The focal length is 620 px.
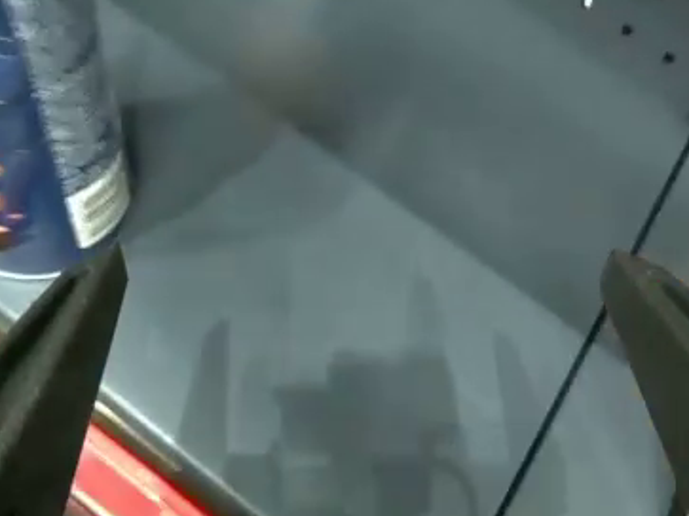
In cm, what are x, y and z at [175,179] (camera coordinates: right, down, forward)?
(-7.1, -3.3, 25.8)

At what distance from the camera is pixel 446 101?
0.970 feet

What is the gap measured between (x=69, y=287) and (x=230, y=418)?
131mm

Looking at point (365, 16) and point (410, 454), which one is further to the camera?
point (365, 16)

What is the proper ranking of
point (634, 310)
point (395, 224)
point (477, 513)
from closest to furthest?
point (634, 310), point (477, 513), point (395, 224)

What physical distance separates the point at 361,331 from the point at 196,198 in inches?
3.48

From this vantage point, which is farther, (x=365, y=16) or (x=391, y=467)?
(x=365, y=16)

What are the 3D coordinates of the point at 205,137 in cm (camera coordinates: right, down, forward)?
(-5.9, -5.1, 26.4)

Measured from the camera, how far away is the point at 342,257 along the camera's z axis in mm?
260

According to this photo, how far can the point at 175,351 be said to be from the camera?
0.228m

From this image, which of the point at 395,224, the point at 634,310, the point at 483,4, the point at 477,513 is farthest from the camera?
the point at 483,4

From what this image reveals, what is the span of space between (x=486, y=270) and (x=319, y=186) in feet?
0.264

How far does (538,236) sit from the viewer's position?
10.96 inches

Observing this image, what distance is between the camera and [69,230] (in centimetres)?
19.2

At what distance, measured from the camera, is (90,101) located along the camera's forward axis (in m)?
0.158

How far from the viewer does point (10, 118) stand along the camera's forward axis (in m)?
0.140

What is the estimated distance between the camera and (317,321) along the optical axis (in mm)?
248

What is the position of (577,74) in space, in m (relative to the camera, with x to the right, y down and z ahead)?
(0.117, -0.092, 0.318)

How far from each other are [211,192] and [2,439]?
0.194m

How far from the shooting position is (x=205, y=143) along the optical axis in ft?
0.864

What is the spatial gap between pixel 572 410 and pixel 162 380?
0.164m

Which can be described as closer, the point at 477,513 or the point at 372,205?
the point at 477,513
